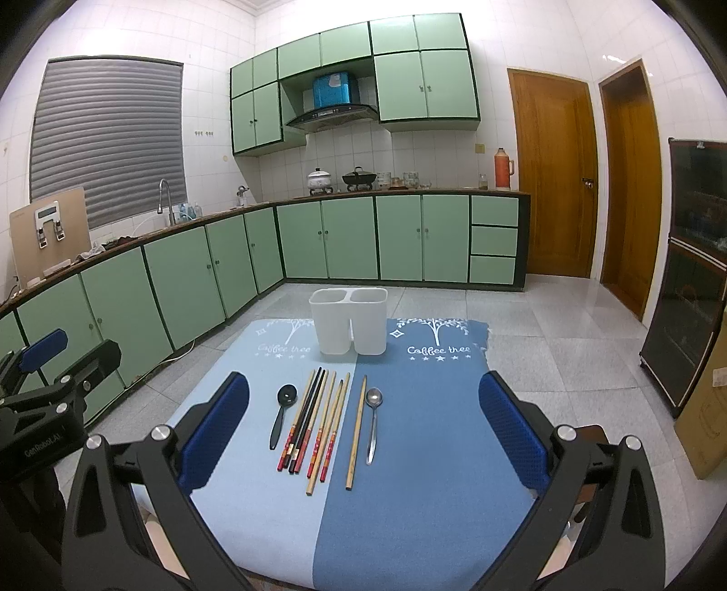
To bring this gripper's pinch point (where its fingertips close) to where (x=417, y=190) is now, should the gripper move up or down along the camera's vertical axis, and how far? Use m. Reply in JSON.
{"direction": "up", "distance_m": 0.838}

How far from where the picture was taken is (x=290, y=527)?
23.6 centimetres

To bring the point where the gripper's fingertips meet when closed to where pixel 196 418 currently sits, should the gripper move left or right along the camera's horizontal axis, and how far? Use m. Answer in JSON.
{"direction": "left", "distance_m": 0.058}

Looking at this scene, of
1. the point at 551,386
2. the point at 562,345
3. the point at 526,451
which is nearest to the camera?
the point at 526,451

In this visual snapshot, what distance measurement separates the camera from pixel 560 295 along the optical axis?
1.89 metres

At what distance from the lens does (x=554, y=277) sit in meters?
2.26

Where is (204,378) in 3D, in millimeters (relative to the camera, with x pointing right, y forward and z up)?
(-344, 511, -176)

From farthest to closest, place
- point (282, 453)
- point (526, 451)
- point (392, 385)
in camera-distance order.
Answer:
1. point (392, 385)
2. point (282, 453)
3. point (526, 451)

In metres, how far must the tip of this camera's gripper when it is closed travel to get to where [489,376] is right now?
0.06

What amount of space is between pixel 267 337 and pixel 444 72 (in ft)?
7.30

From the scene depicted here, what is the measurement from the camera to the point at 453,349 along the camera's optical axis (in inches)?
22.01

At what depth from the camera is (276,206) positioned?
235.8 cm

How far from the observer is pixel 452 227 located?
198.6cm

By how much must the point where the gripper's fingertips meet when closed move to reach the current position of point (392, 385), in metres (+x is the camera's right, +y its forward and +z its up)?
(0.049, 0.351, -0.121)

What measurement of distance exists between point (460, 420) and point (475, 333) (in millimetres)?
303

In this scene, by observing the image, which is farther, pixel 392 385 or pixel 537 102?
pixel 537 102

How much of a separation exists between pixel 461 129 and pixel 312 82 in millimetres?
1511

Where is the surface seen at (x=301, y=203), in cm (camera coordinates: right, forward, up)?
(-54.5, 228.3, 81.4)

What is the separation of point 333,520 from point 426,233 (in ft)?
6.68

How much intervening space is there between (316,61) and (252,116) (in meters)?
0.84

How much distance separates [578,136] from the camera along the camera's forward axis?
1.71 m

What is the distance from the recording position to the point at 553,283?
6.912 ft

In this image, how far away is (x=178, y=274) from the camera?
1.44m

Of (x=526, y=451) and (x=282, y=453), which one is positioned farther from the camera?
(x=282, y=453)

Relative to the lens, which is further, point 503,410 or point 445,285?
point 445,285

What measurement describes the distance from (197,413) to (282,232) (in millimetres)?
2556

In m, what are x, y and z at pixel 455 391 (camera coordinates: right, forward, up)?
(0.159, 0.447, -0.163)
